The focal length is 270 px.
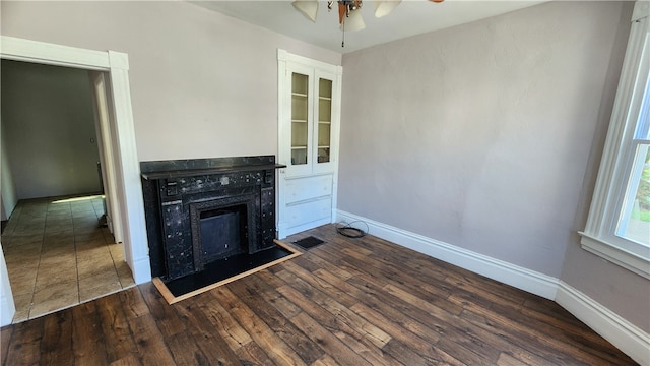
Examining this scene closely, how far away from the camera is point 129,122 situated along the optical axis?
7.32 ft

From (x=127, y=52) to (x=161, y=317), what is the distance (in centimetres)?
213

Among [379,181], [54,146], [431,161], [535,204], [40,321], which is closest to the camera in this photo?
[40,321]

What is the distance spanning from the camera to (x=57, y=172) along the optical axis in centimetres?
550

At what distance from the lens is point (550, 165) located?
90.4 inches

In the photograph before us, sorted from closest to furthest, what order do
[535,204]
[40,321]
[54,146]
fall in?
[40,321] < [535,204] < [54,146]

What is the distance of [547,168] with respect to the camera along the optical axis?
2314 mm

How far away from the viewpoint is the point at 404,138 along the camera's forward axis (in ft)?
10.7

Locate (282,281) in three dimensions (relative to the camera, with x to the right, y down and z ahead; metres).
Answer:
(-0.41, 0.96, 2.60)

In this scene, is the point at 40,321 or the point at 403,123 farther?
the point at 403,123

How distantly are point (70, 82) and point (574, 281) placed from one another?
8.47 metres

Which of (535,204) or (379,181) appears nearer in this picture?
(535,204)

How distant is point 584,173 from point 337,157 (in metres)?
2.73

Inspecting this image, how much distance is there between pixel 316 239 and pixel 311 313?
4.84 feet

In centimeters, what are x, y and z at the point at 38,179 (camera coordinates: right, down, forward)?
(-571, -7, 530)

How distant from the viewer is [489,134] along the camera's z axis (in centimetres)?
261

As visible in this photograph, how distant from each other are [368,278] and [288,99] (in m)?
2.29

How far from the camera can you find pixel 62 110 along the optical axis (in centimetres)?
545

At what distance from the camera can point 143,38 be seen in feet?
7.30

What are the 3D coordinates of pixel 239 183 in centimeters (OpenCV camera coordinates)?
(-93, 1, 290)

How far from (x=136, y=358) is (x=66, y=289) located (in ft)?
4.20

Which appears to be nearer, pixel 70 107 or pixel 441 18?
pixel 441 18

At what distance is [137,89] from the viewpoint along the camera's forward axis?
88.3 inches
